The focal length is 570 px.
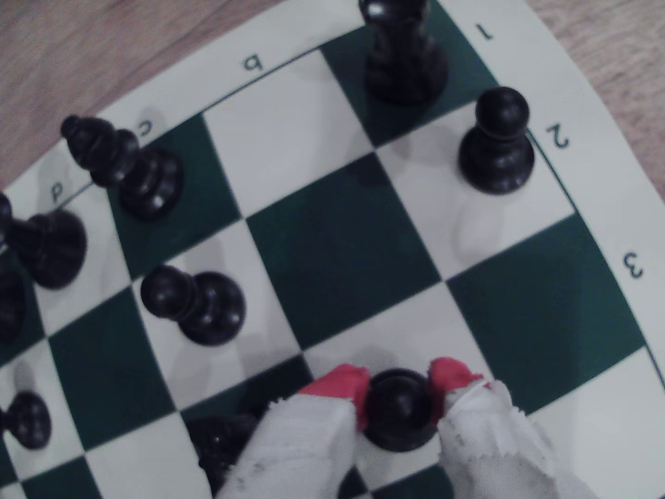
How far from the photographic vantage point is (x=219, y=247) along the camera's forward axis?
14.4cm

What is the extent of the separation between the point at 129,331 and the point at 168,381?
0.019m

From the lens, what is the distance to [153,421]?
0.137 meters

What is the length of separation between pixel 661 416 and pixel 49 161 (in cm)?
19.6

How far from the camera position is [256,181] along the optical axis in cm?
14.6

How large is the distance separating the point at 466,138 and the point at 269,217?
0.052 meters

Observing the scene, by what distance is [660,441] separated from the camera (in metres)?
0.109

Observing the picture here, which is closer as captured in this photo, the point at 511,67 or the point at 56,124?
the point at 511,67

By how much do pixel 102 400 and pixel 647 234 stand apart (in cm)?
15.0

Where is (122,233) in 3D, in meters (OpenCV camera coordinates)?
(-0.060, -0.005, 0.153)

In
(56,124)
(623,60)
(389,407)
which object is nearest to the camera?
(389,407)

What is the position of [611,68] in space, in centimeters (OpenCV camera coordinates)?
(7.5, -5.1, 13.3)

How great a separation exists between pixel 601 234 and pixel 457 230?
0.116 ft

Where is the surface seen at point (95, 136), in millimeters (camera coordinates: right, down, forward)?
(-55, -26, 118)

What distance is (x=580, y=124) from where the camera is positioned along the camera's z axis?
5.14 inches

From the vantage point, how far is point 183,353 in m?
0.140

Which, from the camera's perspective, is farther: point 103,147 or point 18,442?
point 18,442

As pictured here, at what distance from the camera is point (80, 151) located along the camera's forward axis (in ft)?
0.386

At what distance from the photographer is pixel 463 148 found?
0.433ft

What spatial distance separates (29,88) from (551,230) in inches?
7.45

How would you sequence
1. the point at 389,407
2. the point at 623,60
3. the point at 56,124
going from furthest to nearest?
the point at 56,124, the point at 623,60, the point at 389,407

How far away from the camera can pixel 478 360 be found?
0.406 ft

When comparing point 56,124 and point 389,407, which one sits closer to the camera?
point 389,407
